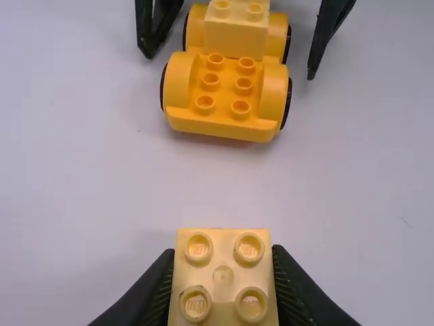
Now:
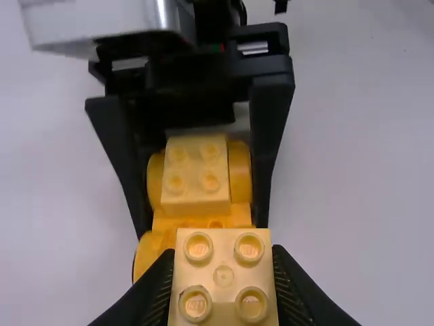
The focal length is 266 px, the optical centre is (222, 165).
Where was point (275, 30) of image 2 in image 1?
moved
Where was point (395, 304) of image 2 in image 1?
[391, 189]
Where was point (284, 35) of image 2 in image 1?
moved
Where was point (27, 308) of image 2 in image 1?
[35, 108]
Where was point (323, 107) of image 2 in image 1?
[361, 34]
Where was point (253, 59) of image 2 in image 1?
out of view
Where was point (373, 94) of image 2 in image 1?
[416, 35]
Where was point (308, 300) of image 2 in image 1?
on the gripper
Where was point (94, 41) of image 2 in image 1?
moved
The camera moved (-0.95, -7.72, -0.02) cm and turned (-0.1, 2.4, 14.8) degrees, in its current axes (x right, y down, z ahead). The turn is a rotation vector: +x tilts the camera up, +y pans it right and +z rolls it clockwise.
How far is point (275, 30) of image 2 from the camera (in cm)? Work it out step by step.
Same point in image 1: it moved, so can't triangulate
Depth by eye ≈ 12.6 cm
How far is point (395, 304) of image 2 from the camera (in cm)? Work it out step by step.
Same point in image 1: (391, 189)
Lens distortion: small
Corrected for the turn = (391, 189) rotated by (0.1, -2.4, -14.8) degrees = (376, 146)
Parallax in y = 146 − 304 = -158 px
Pixels from centre = 146 − 165 = -19 px
Depth = (focal length × move down − pixels from centre × move ahead) ÷ parallax = (266 × (-7.72) − (-19) × (-0.02)) ÷ (-158) = (-2053.52 − 0.38) ÷ (-158) = -2053.9 ÷ (-158) = 13.0 cm
